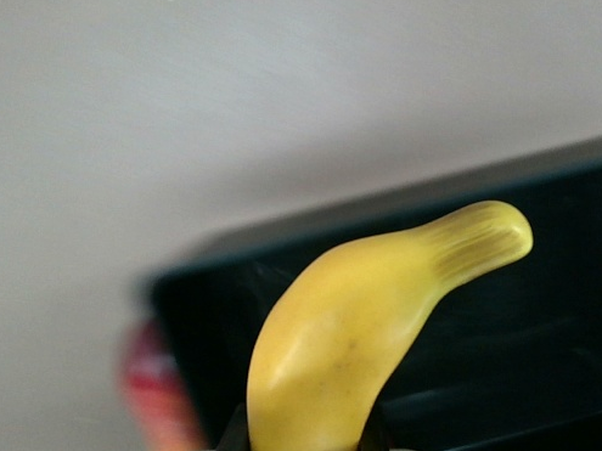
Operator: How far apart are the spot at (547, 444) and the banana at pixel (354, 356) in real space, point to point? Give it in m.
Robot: Approximately 0.30 m.
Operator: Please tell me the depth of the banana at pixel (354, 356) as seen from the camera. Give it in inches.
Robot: The camera is 5 in from the banana at pixel (354, 356).
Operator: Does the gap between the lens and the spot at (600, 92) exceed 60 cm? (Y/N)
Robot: N
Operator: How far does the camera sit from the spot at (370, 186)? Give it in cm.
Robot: Around 32 cm.
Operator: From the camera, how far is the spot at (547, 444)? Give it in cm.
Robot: 34 cm or so.
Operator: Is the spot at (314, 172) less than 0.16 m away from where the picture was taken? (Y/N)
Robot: N
